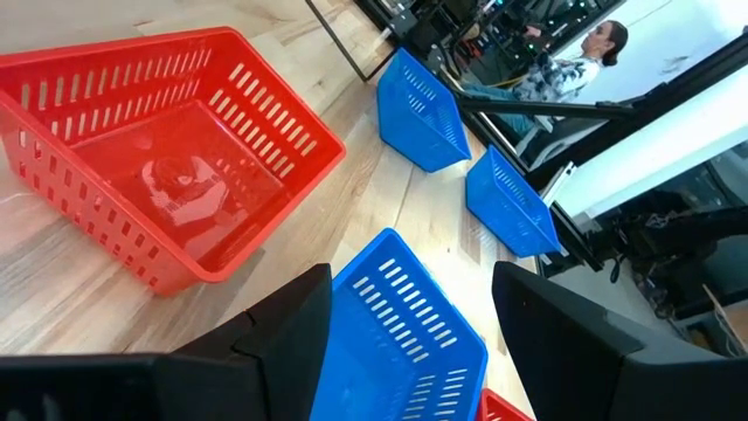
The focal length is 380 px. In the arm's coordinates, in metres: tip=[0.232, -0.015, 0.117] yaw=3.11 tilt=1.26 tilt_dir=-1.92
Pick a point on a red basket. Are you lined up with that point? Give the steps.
Red basket: pixel (165, 139)
Where the gripper would land if lowered vertically: (202, 399)
Error right in the picture ≈ -0.073 m
Error up in the picture ≈ 0.140 m
Picture right, in the arm's axes = (cos(yaw), sin(yaw)) = (cos(3.11), sin(3.11)) = (-1.000, 0.032)
Picture up, in the arm's axes = (-sin(yaw), cos(yaw)) = (-0.032, -1.000)
Move = error right * picture right + error up * picture up = -0.073 * (-1.000, 0.032) + 0.140 * (-0.032, -1.000) = (0.069, -0.142) m
New position = tip + move = (0.232, -0.015) + (0.069, -0.142) = (0.301, -0.157) m
Length of the move = sqrt(0.069^2 + (-0.142)^2) = 0.158 m
Lined up (within 0.02 m)? 0.158 >= 0.02, so no
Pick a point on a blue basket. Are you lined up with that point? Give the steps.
Blue basket: pixel (422, 130)
Where the gripper would land if lowered vertically: (202, 399)
Error right in the picture ≈ 0.137 m
Error up in the picture ≈ 0.318 m
Picture right, in the arm's axes = (cos(yaw), sin(yaw)) = (cos(3.11), sin(3.11)) = (-1.000, 0.032)
Picture up, in the arm's axes = (-sin(yaw), cos(yaw)) = (-0.032, -1.000)
Move = error right * picture right + error up * picture up = 0.137 * (-1.000, 0.032) + 0.318 * (-0.032, -1.000) = (-0.147, -0.314) m
New position = tip + move = (0.232, -0.015) + (-0.147, -0.314) = (0.085, -0.329) m
Length of the move = sqrt((-0.147)^2 + (-0.314)^2) = 0.347 m
Lined up (within 0.02 m)? 0.347 >= 0.02, so no
